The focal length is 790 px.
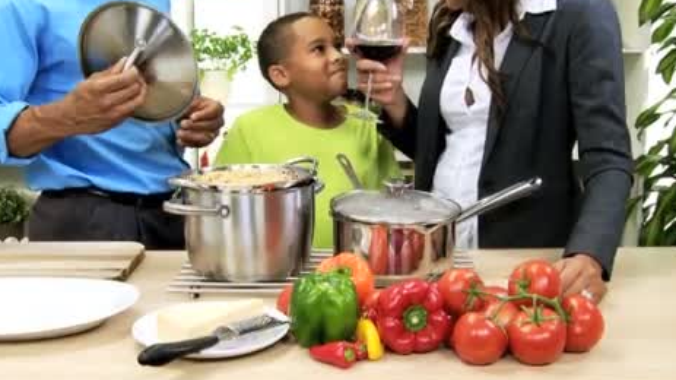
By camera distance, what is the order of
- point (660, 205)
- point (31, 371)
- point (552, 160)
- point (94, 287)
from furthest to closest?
point (660, 205)
point (552, 160)
point (94, 287)
point (31, 371)

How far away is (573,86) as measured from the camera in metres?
1.46

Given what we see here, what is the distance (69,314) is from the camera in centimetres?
106

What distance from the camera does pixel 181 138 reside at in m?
1.66

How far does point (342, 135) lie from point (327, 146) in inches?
2.0

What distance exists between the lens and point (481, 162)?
1.58 metres

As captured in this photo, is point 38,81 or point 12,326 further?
point 38,81

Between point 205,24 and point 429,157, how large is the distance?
1.60 m

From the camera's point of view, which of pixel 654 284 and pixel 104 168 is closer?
pixel 654 284

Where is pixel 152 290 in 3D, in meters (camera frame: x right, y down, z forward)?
(-0.29, 0.16, 1.26)

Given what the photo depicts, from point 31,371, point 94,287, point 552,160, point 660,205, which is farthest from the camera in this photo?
point 660,205

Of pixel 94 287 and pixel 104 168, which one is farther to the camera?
pixel 104 168

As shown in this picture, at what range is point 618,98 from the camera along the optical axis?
139 cm

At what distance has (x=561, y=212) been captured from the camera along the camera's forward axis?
158 centimetres

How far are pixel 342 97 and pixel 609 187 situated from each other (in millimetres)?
938

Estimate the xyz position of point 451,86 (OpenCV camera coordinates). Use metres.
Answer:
(0.23, -0.21, 1.63)

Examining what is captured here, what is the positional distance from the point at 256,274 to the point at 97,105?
373 mm

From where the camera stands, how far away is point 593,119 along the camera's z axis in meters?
1.39

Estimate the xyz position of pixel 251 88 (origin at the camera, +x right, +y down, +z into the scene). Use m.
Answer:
(-0.34, -0.40, 3.08)

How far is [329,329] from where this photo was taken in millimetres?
992

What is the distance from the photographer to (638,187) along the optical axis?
311 centimetres

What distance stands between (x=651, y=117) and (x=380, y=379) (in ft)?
6.91

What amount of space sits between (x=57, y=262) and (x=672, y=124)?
2820mm
